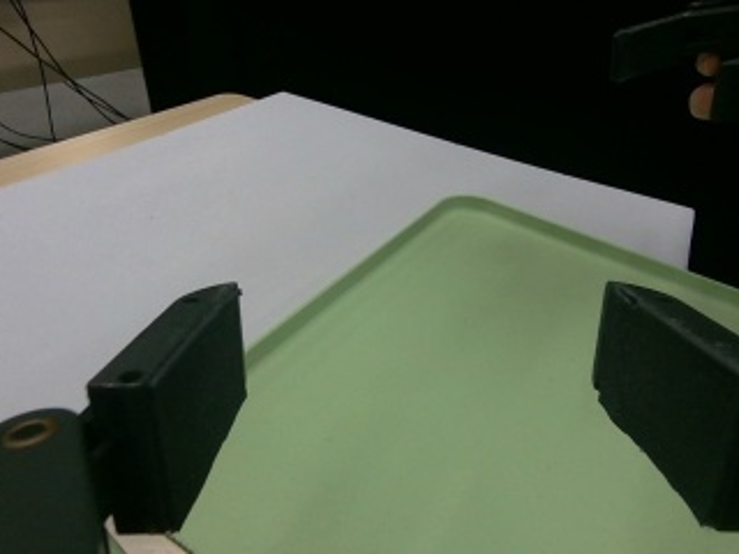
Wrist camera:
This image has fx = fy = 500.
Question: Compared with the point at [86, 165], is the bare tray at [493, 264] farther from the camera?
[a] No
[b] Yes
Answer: [a]

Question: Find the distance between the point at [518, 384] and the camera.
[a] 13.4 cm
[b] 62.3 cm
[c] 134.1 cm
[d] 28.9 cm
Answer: [d]

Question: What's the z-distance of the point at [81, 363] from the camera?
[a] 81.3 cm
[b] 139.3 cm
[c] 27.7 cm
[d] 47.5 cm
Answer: [c]

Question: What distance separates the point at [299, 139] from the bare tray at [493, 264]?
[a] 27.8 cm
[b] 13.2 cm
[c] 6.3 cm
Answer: [a]

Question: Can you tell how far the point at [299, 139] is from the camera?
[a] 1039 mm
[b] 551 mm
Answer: [b]

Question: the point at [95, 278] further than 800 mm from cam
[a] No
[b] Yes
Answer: [a]

